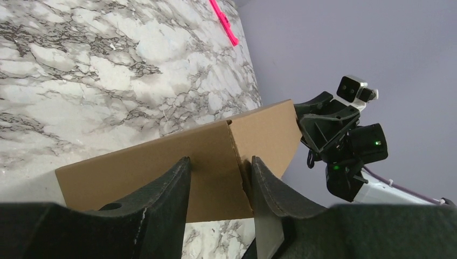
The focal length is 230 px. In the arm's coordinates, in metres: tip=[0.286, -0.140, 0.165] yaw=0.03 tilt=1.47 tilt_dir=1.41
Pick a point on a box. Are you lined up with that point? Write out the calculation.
Box: pixel (156, 159)
Where the gripper would land if lowered vertically: (219, 161)
Gap right in the picture ~ -0.013 m
Gap up in the picture ~ 0.005 m
Picture right, in the arm's axes = (cos(yaw), sin(yaw)) = (cos(0.03), sin(0.03)) = (1.000, 0.030)
Picture up, in the arm's axes = (-sin(yaw), cos(yaw)) = (-0.030, 1.000)
Move = gap right * picture right + gap up * picture up = -0.013 * (1.000, 0.030) + 0.005 * (-0.030, 1.000) = (-0.013, 0.005) m
New position = tip + move = (0.286, -0.140) + (-0.013, 0.005) = (0.273, -0.135) m
Distance to move = sqrt((-0.013)**2 + 0.005**2) = 0.014 m
Lined up (within 0.02 m)? 0.014 < 0.02, so yes
